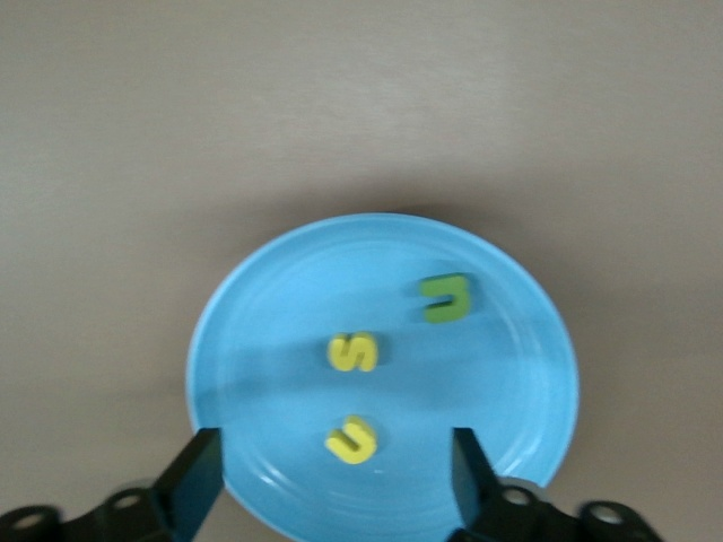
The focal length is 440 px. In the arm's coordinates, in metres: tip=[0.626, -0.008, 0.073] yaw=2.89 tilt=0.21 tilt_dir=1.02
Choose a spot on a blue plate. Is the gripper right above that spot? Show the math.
Blue plate: at (490, 372)
Spot straight below the gripper: (353, 357)
Offset right in the image ≈ 0.073 m
Offset up in the image ≈ -0.010 m
Image right, in the arm's axes = (cos(yaw), sin(yaw)) = (cos(2.89), sin(2.89)) = (-0.969, 0.249)
Image up, in the arm's axes = (-sin(yaw), cos(yaw)) = (-0.249, -0.969)
Move = offset right × image right + offset up × image up = 0.073 × (-0.969, 0.249) + (-0.010) × (-0.249, -0.969) = (-0.068, 0.028) m
Target = tip + move = (0.626, -0.008) + (-0.068, 0.028) = (0.558, 0.020) m
Length of the move = √((-0.068)² + 0.028²) = 0.074 m
Lined up (within 0.02 m)? 0.074 ≥ 0.02, so no
